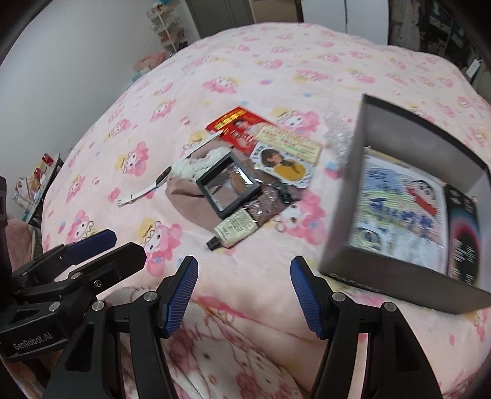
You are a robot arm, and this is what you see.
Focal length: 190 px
(1) Is the cream tube thinner than 0.8 inches across?
Solution: Nope
(2) In the image, does the cream tube appear up or down from the red packet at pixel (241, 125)?
Solution: Down
